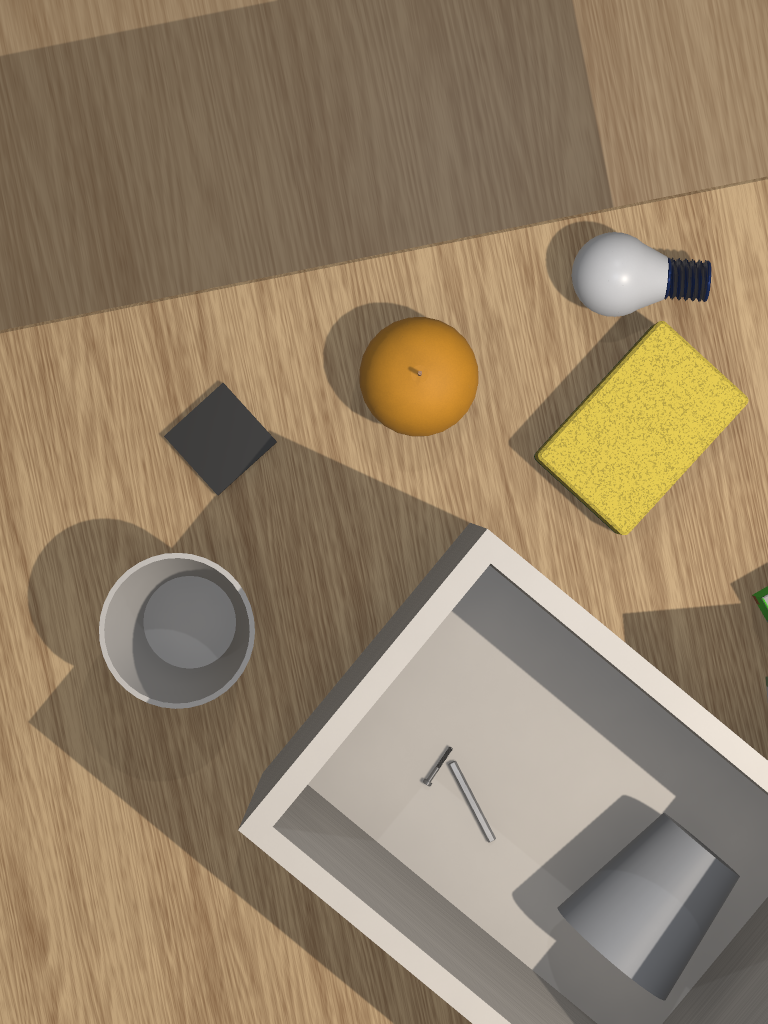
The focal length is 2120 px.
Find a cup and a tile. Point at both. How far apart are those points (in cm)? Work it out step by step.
Cup: pixel (176, 630), depth ≈ 129.7 cm
Tile: pixel (220, 439), depth ≈ 129.4 cm
Gap across the image ≈ 12.0 cm
Depth gap = 129.7 - 129.4 = 0.3 cm
Distance = √(gap across the image² + depth gap²) = √(12.0² + 0.3²) = 12.0 cm
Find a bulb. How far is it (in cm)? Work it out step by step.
Pixel: (633, 275)
Opposite edges: (572, 274), (710, 274)
Size in pixels = 710 - 572 = 138 px
Physical size ≈ 8.3 cm
Distance from the camera = focal length × physical size / size in pixels = 2120 × 8.3 / 138 = 127.5 cm
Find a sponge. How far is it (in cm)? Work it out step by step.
Pixel: (641, 428)
Opposite edges: (577, 498), (705, 358)
Size in pixels = √((705 - 577)² + (498 - 358)²) = 190 px
Physical size ≈ 11.3 cm
Distance from the camera = focal length × physical size / size in pixels = 2120 × 11.3 / 190 = 126.1 cm
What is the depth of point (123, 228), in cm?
219.3
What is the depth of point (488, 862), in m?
1.30
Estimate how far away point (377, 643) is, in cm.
121.8
